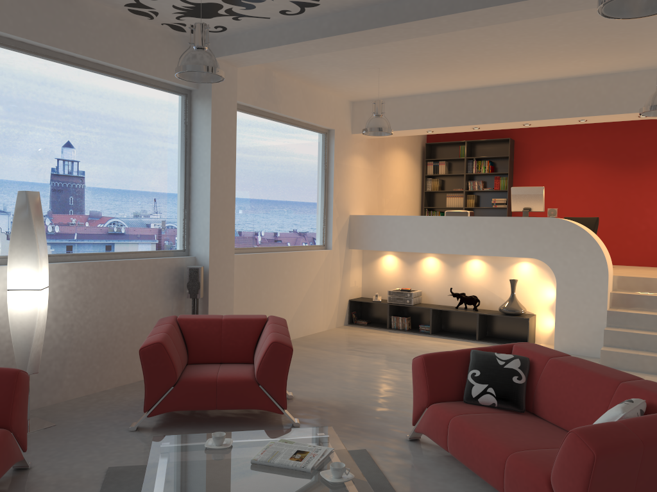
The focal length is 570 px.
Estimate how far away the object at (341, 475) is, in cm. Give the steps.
Edges: (319, 474), (353, 474)
Physical size ≈ 17.0 cm
Size in the image = 353 - 319 = 34 px
Distance from the camera = focal length × physical size / size in the image = 570 × 17.0 / 34 = 285.0 cm
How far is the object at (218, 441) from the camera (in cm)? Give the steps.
Edges: (205, 443), (232, 442)
Physical size ≈ 15.7 cm
Size in the image = √((232 - 205)² + (443 - 442)²) = 27 px
Distance from the camera = focal length × physical size / size in the image = 570 × 15.7 / 27 = 331.4 cm
